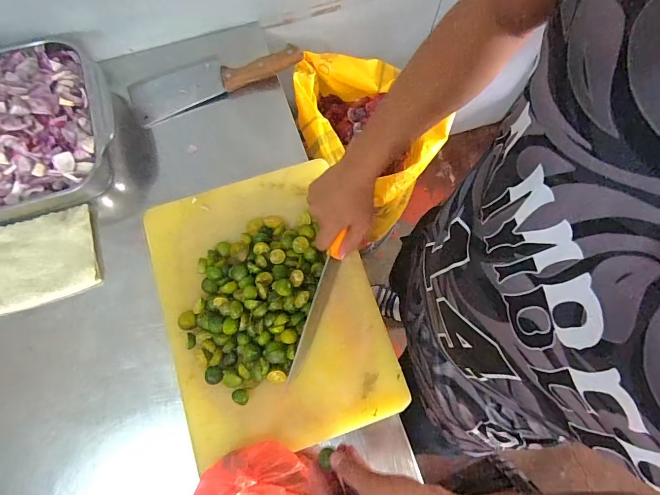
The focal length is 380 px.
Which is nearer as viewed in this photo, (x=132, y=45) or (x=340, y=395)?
(x=340, y=395)

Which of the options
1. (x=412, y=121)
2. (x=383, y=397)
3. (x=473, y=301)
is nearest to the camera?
(x=473, y=301)

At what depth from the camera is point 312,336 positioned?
56.0 cm

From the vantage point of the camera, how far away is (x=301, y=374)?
1.810 ft

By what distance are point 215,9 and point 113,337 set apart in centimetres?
56.7

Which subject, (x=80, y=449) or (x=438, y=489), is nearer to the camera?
(x=438, y=489)

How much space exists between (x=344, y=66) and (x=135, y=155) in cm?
41.4

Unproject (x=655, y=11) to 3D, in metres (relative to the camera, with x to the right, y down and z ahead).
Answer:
(0.132, -0.095, 0.146)

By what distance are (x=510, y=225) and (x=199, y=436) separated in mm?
490

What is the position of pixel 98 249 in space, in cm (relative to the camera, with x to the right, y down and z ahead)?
(-35.7, 0.3, 61.6)

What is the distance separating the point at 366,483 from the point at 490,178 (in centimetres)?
33.3

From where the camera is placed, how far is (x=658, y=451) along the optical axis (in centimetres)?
17.9

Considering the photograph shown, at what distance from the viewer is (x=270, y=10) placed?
2.309 ft

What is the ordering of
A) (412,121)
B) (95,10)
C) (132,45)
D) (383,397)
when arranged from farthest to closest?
1. (132,45)
2. (95,10)
3. (383,397)
4. (412,121)

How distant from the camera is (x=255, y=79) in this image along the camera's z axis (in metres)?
0.67

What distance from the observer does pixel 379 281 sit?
1.43 metres

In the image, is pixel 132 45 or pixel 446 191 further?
pixel 446 191

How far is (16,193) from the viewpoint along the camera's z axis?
0.56 meters

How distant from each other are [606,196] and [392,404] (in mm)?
439

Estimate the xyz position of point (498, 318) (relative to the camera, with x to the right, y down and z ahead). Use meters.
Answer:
(0.120, 0.050, 0.269)

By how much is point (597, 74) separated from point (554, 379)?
17.1cm

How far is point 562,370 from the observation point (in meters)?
0.22

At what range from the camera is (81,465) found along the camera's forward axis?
1.827ft
